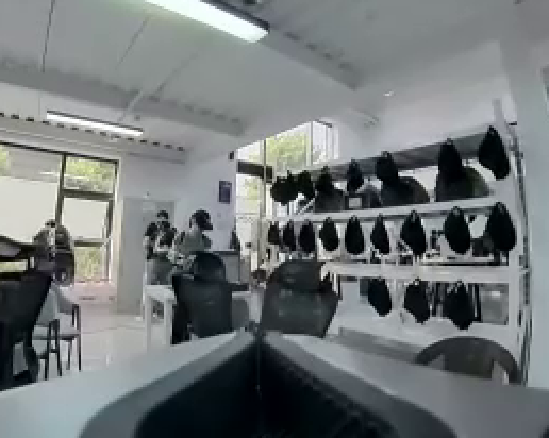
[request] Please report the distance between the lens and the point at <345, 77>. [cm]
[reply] 279.6 cm
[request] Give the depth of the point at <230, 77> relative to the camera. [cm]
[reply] 298.7 cm
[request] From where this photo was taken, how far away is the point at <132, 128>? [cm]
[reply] 351.2 cm
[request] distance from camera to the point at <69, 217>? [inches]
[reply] 155.4 in
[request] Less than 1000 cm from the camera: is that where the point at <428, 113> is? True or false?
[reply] true
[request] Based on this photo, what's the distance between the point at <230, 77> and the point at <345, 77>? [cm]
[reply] 113.5 cm
